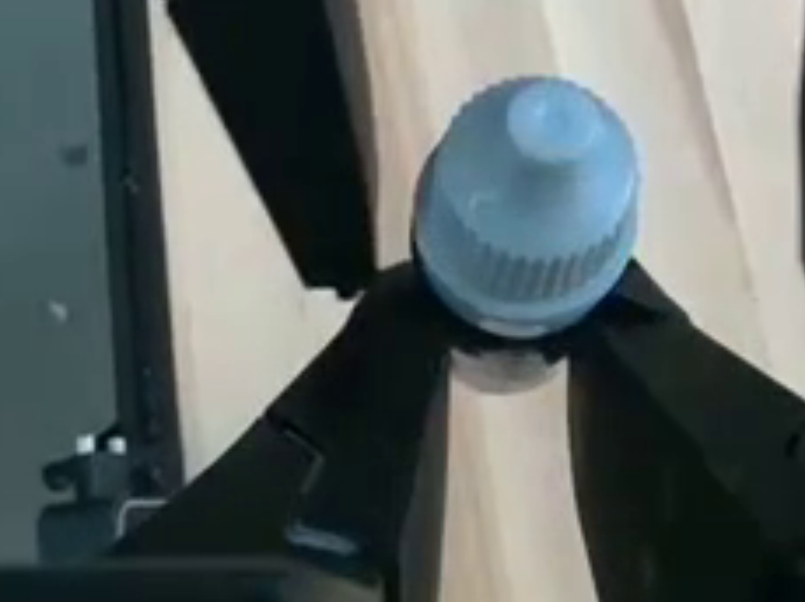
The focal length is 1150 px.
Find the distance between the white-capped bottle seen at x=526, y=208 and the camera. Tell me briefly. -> Approximately 8.1 centimetres.
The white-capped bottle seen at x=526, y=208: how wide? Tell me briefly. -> It's about 1.8 centimetres across.
